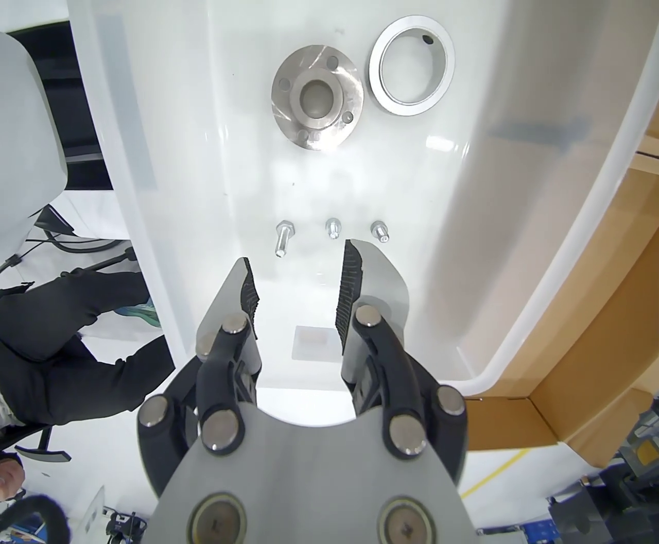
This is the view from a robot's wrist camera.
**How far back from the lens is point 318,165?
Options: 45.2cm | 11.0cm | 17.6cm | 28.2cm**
17.6cm

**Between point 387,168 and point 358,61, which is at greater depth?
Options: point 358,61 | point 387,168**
point 387,168

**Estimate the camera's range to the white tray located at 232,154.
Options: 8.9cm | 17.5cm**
17.5cm

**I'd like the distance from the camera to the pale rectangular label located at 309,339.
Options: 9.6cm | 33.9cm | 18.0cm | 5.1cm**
18.0cm

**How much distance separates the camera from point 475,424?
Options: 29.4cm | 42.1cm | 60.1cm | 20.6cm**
29.4cm

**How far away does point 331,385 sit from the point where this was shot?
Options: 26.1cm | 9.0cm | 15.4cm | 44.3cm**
15.4cm

